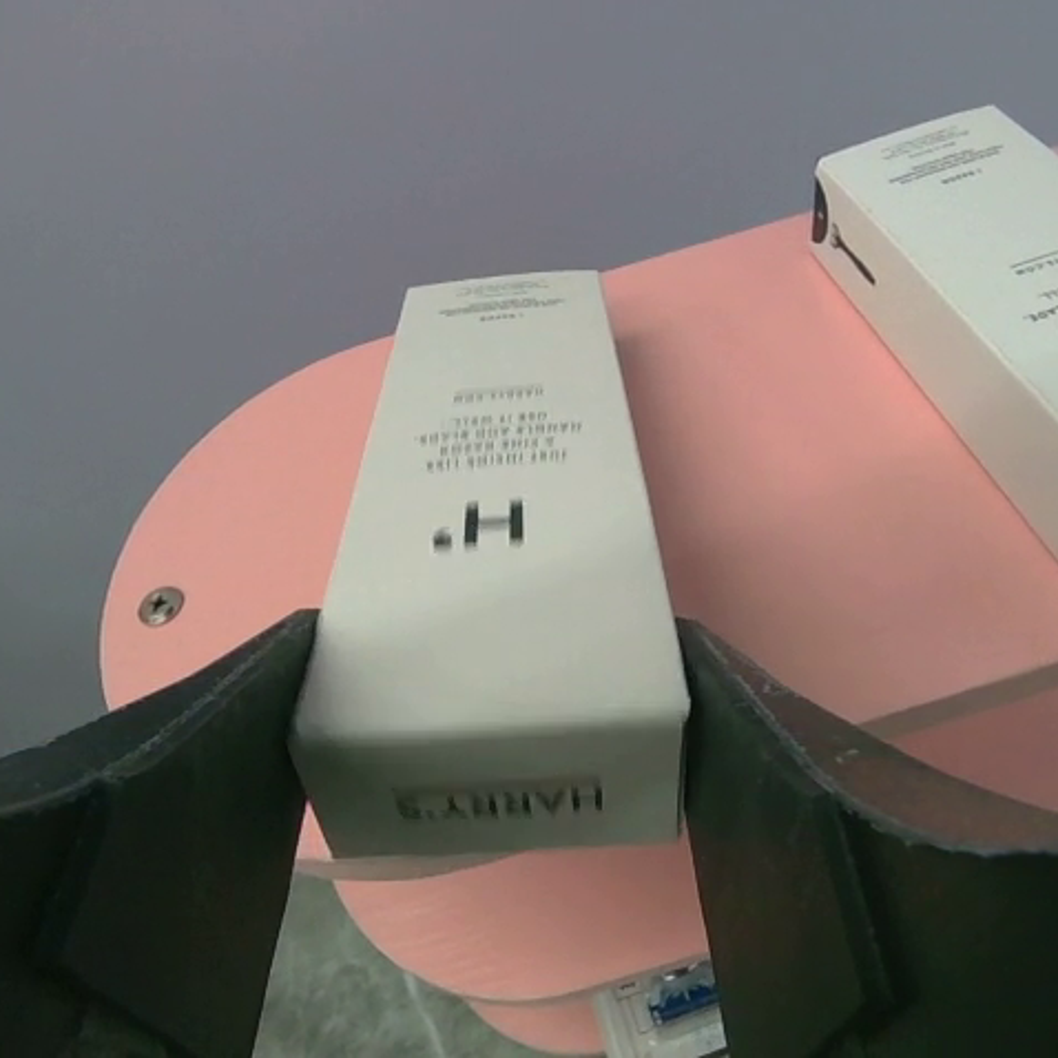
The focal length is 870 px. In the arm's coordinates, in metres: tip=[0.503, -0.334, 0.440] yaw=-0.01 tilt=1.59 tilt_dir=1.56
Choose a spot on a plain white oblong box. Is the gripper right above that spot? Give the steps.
Plain white oblong box: at (492, 507)
Spot straight below the gripper: (498, 635)
Gap right in the picture: about -0.001 m
Gap up in the picture: about 0.024 m
Picture right, in the arm's axes = (cos(yaw), sin(yaw)) = (cos(-0.01), sin(-0.01)) = (1.000, -0.010)
Picture up, in the arm's axes = (-sin(yaw), cos(yaw)) = (0.010, 1.000)
Move = gap right * picture right + gap up * picture up = -0.001 * (1.000, -0.010) + 0.024 * (0.010, 1.000) = (-0.001, 0.024) m
New position = tip + move = (0.503, -0.334) + (-0.001, 0.024) = (0.502, -0.310) m
Distance to move = sqrt((-0.001)^2 + 0.024^2) = 0.024 m
Lined up (within 0.02 m)? 0.024 >= 0.02, so no
